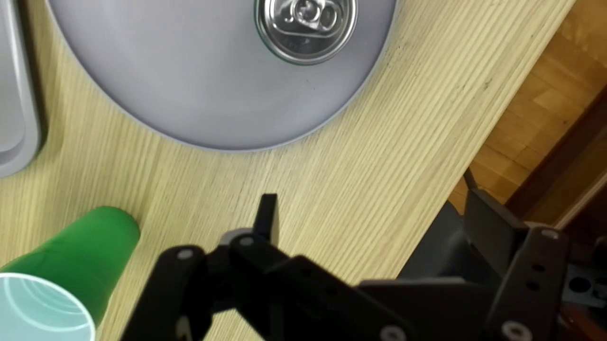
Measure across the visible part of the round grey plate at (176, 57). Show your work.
Physical size ≈ 22.8 cm
Edge pixels: (89, 75), (368, 75)
Size in pixels = 368 - 89 = 279 px
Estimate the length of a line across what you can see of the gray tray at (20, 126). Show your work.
Physical size ≈ 12.7 cm
Edge pixels: (20, 22), (20, 169)
Size in pixels = 169 - 22 = 147 px
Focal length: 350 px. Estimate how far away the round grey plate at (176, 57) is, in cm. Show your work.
Depth = focal length · physical size / size in pixels = 350 · 22.8 / 279 = 28.6 cm
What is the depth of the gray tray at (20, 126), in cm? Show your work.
Depth = focal length · physical size / size in pixels = 350 · 12.7 / 147 = 30.2 cm
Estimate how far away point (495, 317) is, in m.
0.072
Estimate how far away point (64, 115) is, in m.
0.310
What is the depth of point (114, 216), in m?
0.335
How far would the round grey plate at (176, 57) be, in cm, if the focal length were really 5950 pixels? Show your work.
Depth = focal length · physical size / size in pixels = 5950 · 22.8 / 279 = 486.2 cm
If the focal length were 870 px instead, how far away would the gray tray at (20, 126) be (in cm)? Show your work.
Depth = focal length · physical size / size in pixels = 870 · 12.7 / 147 = 75.2 cm
